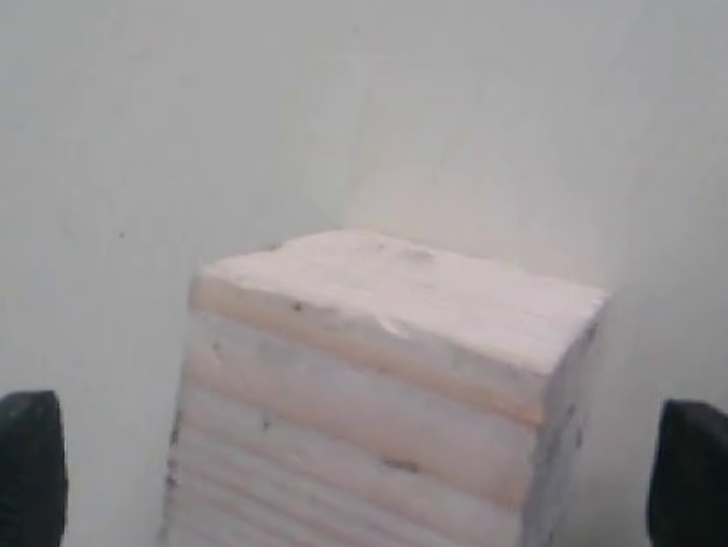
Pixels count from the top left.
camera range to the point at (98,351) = 19.0 centimeters
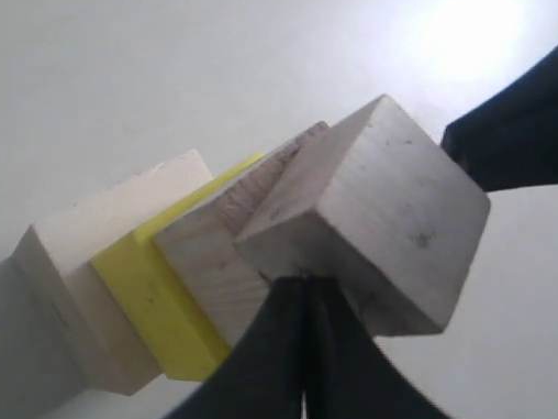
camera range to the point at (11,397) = 27.5 centimeters
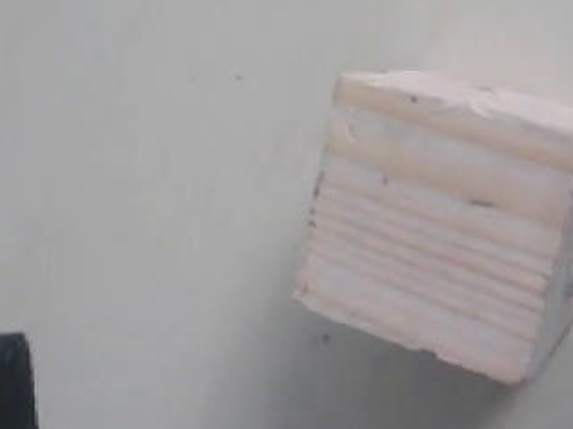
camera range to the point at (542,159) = 15.4 centimeters
